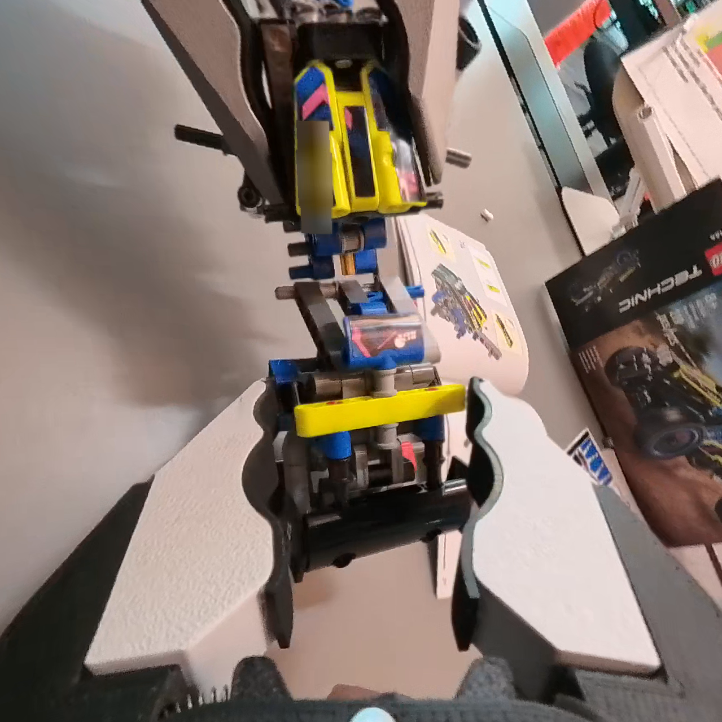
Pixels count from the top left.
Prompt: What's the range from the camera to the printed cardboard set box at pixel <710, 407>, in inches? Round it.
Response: about 13 in

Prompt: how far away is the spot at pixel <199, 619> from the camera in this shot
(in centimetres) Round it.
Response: about 6 cm

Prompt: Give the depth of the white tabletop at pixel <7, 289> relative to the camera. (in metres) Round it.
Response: about 0.17 m

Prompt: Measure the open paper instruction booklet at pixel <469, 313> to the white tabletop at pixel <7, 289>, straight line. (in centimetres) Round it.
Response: about 24 cm

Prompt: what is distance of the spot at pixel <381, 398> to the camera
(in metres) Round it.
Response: about 0.13 m

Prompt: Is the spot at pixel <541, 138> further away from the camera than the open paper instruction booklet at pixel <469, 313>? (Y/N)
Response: Y

